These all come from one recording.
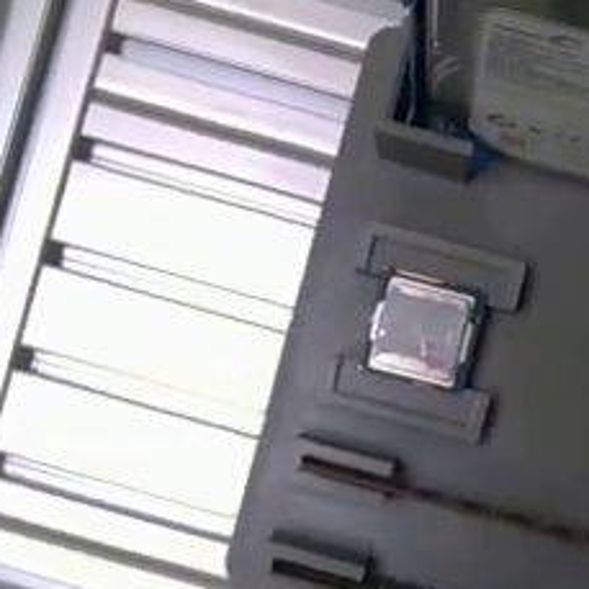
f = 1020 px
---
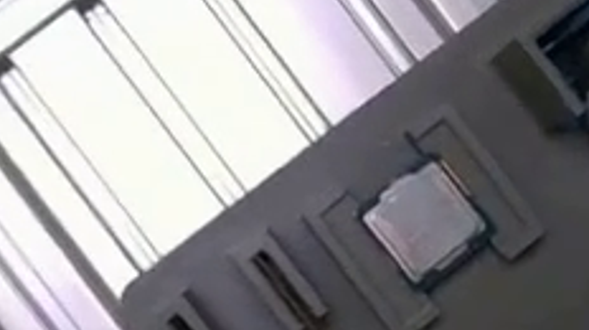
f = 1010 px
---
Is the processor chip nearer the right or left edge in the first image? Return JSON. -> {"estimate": "right"}
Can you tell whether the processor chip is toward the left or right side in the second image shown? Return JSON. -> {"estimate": "right"}
